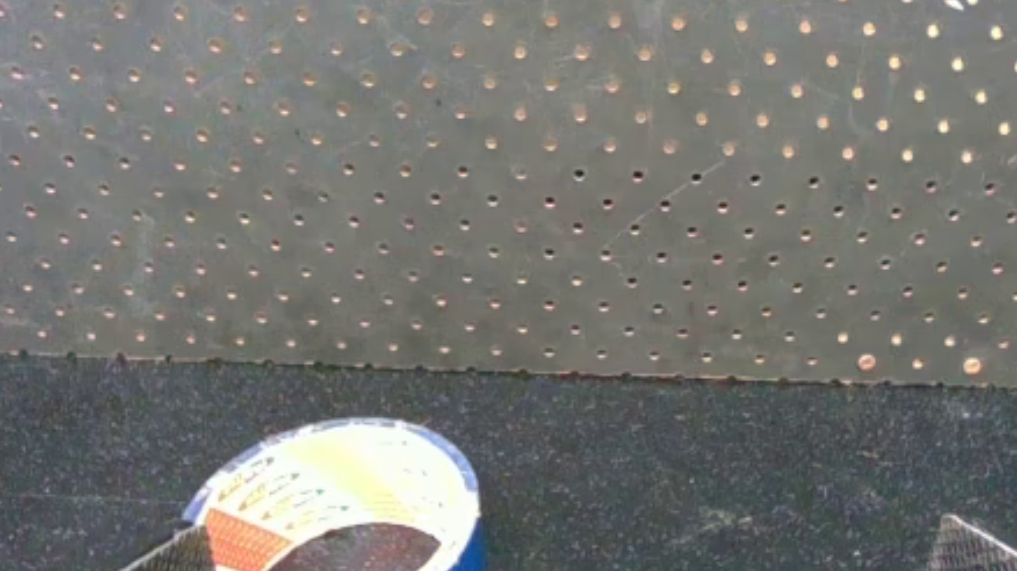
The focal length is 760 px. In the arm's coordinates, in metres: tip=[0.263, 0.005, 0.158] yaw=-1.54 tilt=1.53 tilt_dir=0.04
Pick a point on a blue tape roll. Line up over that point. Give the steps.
Blue tape roll: at (342, 560)
Where the gripper would land: below the picture
Error right in the picture ~ -0.087 m
Error up in the picture ~ 0.122 m
Picture right, in the arm's axes = (cos(yaw), sin(yaw)) = (cos(-1.54), sin(-1.54)) = (0.031, -1.000)
Picture up, in the arm's axes = (-sin(yaw), cos(yaw)) = (1.000, 0.031)
Move = error right * picture right + error up * picture up = -0.087 * (0.031, -1.000) + 0.122 * (1.000, 0.031) = (0.119, 0.091) m
Target = tip + move = (0.263, 0.005) + (0.119, 0.091) = (0.382, 0.096) m
Length of the move = sqrt(0.119**2 + 0.091**2) = 0.150 m
Lined up before moving (within 0.02 m)? 0.150 >= 0.02, so no
